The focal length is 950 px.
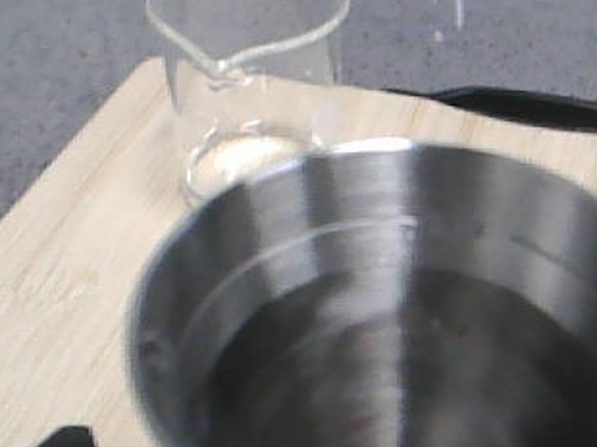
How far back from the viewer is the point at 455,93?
34.0 centimetres

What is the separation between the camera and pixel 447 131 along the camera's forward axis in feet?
0.98

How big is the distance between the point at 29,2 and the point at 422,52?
0.541 feet

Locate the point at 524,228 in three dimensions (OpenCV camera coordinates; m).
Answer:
(0.026, 0.001, 0.108)

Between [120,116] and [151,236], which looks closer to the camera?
[151,236]

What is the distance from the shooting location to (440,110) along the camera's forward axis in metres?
0.31

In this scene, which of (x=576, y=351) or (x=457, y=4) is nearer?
(x=576, y=351)

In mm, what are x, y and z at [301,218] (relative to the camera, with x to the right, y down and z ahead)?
(0, -1, 110)

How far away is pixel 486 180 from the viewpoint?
0.11m

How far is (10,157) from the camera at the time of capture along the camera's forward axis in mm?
323

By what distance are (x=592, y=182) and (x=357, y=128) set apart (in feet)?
0.25

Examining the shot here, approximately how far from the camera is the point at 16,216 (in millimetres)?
271

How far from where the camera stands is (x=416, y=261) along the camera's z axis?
4.55 inches

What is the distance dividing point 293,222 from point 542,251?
29 millimetres

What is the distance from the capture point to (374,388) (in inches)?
4.80

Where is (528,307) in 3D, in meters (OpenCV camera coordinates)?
(0.027, 0.010, 0.111)

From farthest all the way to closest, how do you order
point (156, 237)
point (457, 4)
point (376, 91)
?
point (457, 4), point (376, 91), point (156, 237)

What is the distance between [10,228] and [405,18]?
194 millimetres

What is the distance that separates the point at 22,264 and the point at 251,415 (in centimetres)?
15.7

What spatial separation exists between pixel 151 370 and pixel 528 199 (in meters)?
0.04

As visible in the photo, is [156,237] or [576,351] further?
[156,237]

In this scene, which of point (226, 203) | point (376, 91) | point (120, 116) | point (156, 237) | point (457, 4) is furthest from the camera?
point (457, 4)

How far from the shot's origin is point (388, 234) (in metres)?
0.11
